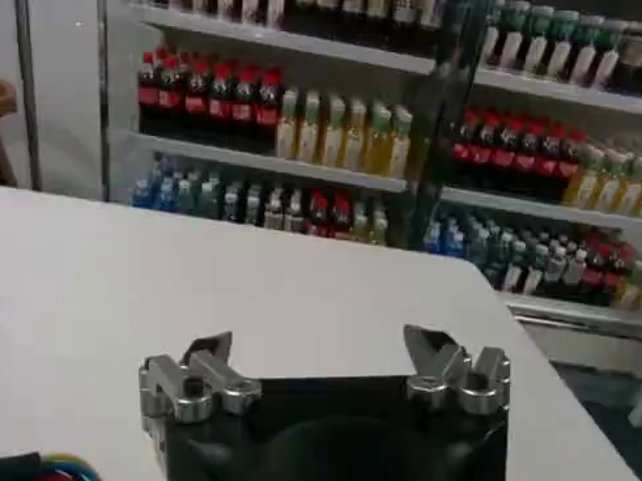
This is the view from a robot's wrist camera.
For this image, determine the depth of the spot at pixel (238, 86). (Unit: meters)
1.304 m

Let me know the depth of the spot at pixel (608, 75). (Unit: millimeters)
1306 mm

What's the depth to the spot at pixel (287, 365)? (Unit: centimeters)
40.2 cm

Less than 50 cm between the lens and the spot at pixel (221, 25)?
no

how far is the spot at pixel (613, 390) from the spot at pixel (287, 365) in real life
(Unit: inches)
66.2 in

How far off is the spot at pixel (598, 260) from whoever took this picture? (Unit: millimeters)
1509 mm

